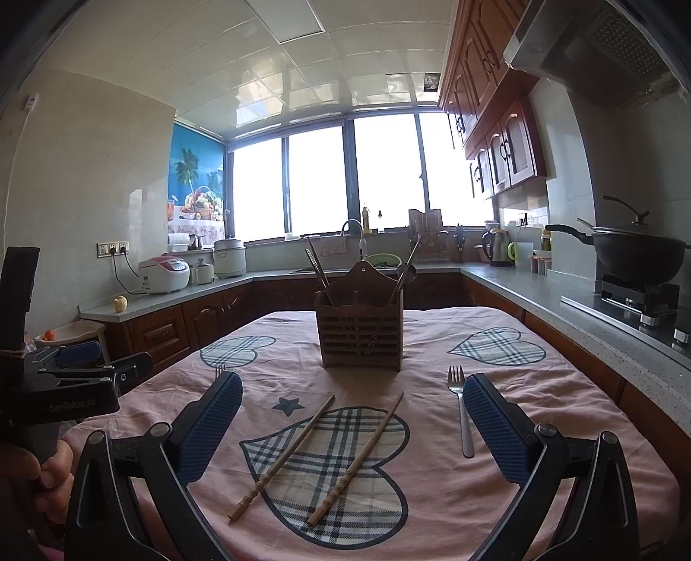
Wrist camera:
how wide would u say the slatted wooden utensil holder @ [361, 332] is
14.8 centimeters
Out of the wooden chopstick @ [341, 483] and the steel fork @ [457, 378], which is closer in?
the wooden chopstick
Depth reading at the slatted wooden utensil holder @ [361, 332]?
44.5 centimeters
